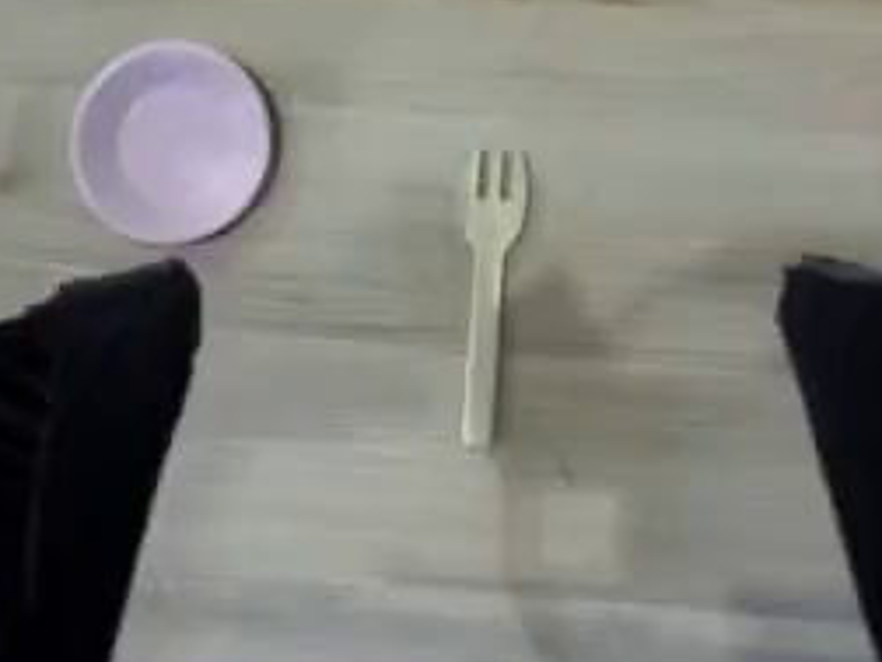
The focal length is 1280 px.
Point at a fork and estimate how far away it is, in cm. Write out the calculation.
Location: (488, 292)
Edge pixels: (497, 152), (497, 429)
Apparent size = 429 - 152 = 277 px
True size ~ 10.6 cm
Distance from the camera = focal length * true size / apparent size = 1280 * 10.6 / 277 = 49.0 cm
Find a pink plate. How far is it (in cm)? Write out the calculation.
Location: (180, 145)
Edge pixels: (100, 70), (246, 217)
Apparent size = sqrt((246 - 100)**2 + (217 - 70)**2) = 207 px
True size ~ 8.3 cm
Distance from the camera = focal length * true size / apparent size = 1280 * 8.3 / 207 = 51.3 cm
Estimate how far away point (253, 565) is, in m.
0.488
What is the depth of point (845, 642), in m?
0.466
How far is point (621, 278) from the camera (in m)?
0.486
